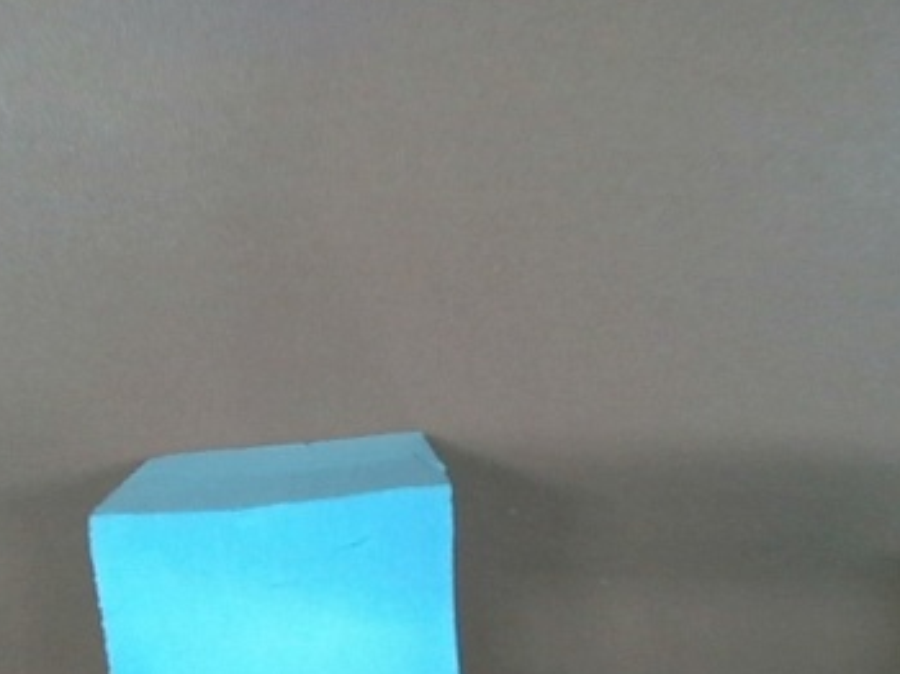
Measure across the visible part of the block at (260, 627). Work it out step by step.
Actual span ≈ 6.2 cm
Edge pixels: (103, 639), (455, 613)
Span in the image = sqrt((455 - 103)^2 + (639 - 613)^2) = 353 px
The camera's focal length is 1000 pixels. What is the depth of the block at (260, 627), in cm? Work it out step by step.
Distance from the camera = focal length * actual span / span in the image = 1000 * 6.2 / 353 = 17.6 cm
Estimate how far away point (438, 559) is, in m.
0.17
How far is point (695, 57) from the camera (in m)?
0.21
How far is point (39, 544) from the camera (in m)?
0.23
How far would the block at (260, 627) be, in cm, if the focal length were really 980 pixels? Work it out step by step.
Distance from the camera = focal length * actual span / span in the image = 980 * 6.2 / 353 = 17.2 cm
